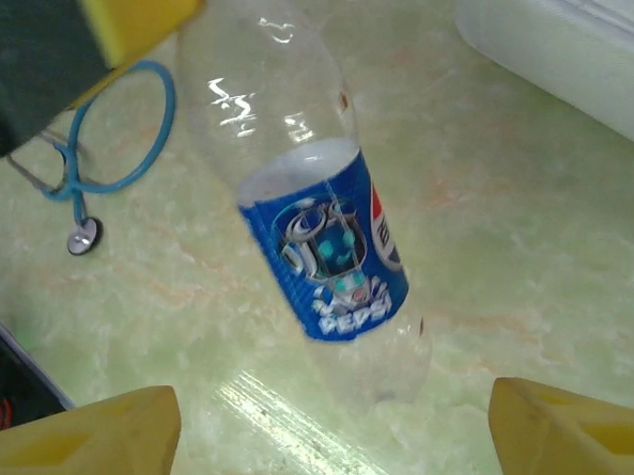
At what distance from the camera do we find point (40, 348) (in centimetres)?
46.0

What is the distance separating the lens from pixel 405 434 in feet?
0.992

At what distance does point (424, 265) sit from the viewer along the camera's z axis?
325 millimetres

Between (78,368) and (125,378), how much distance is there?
0.065m

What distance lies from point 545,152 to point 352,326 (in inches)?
8.87

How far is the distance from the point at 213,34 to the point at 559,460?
0.150 m

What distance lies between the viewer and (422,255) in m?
0.327

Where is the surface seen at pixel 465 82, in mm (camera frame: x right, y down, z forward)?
(125, -130, 345)

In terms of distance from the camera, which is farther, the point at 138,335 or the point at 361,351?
the point at 138,335

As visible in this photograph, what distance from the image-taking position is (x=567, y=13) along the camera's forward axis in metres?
0.242

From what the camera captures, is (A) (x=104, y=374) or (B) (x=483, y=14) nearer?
(B) (x=483, y=14)

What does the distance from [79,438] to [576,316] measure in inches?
11.86

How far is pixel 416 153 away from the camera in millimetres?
348

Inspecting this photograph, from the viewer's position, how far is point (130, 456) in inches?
2.91

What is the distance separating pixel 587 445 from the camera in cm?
6.1

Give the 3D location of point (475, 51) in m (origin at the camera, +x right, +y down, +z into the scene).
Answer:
(0.134, -0.158, 0.348)

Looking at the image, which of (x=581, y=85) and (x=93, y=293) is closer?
(x=581, y=85)
